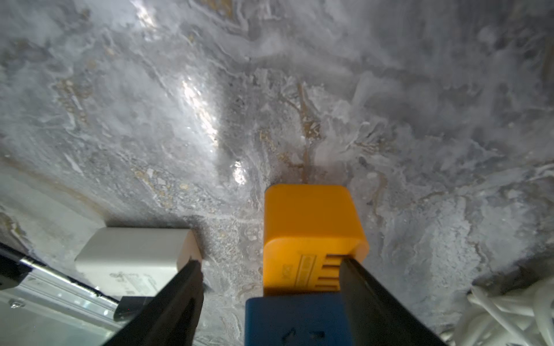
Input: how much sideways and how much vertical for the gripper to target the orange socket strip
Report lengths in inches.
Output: 0.7 right / 1.1 up
